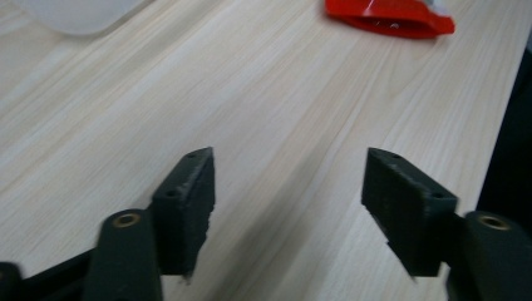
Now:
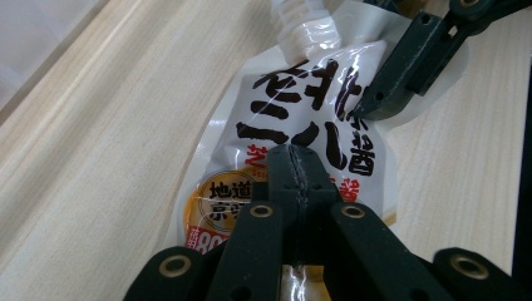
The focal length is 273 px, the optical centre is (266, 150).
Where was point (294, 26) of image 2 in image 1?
out of view
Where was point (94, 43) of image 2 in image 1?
out of view
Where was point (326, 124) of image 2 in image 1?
out of view
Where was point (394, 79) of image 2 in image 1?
moved
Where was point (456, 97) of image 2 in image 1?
[475, 23]
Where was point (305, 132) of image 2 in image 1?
out of view
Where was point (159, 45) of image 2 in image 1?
out of view
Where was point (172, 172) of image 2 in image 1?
[285, 18]
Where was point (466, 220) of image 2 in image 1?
[474, 89]
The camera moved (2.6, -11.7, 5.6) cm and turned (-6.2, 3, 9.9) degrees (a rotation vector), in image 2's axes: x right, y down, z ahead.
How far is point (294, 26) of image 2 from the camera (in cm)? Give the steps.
In image 1: out of view, so can't triangulate
Depth ≈ 9.4 cm
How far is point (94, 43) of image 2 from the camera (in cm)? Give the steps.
In image 1: out of view, so can't triangulate
Depth ≈ 12.6 cm
